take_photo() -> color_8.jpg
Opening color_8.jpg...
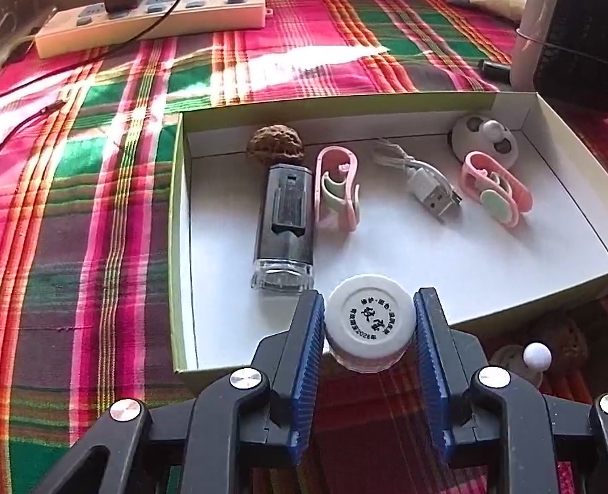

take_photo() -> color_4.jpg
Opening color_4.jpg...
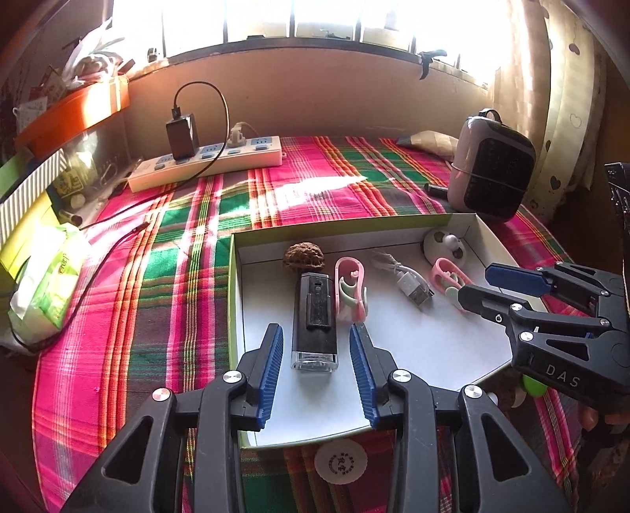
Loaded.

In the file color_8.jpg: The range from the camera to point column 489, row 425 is 7 centimetres.
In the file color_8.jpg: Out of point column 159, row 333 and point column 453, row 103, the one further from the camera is point column 453, row 103.
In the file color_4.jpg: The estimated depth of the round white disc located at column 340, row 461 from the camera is 9 centimetres.
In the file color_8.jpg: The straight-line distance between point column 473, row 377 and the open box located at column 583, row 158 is 21 centimetres.
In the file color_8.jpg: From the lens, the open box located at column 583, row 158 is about 20 centimetres away.
